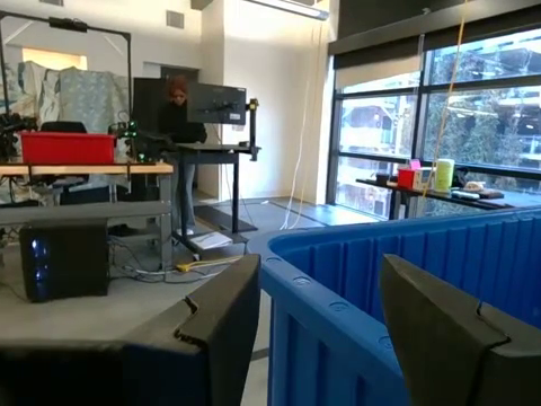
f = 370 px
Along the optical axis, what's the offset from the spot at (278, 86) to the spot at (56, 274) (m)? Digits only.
-2.89
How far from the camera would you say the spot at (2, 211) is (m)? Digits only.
2.43
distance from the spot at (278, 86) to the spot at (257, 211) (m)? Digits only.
1.87
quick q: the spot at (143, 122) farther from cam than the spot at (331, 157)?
no
